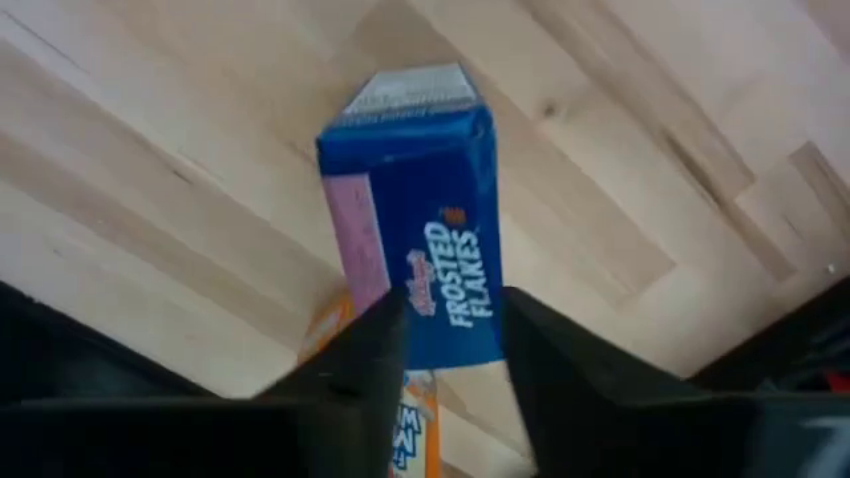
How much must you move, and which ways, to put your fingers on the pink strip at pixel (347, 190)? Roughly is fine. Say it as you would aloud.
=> left by one inch, up by one inch, forward by zero inches
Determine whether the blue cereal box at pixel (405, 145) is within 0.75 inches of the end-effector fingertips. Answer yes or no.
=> no
